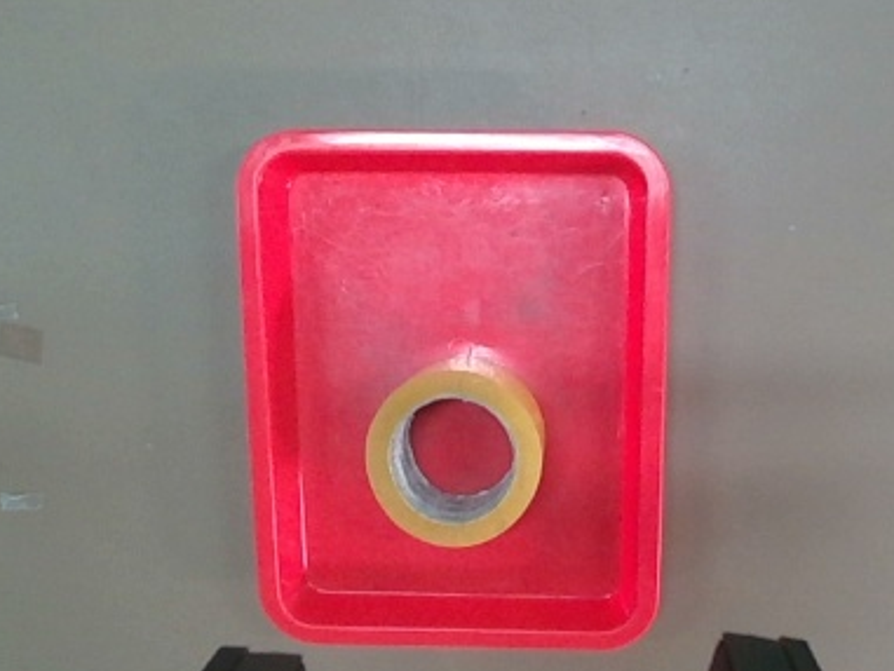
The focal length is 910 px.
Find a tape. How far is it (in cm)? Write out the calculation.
Pixel: (447, 519)
Edges: (392, 519), (525, 386)
Size in the image = sqrt((525 - 392)^2 + (519 - 386)^2) = 188 px
True size ≈ 11.9 cm
Depth = focal length * true size / size in the image = 910 * 11.9 / 188 = 57.6 cm
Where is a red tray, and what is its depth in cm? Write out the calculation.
Pixel: (400, 252)
Edges: (450, 643), (455, 134)
Size in the image = sqrt((455 - 450)^2 + (643 - 134)^2) = 509 px
True size ≈ 33.2 cm
Depth = focal length * true size / size in the image = 910 * 33.2 / 509 = 59.4 cm
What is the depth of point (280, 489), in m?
0.598
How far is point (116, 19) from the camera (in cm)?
56.7
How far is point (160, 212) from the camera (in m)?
0.588
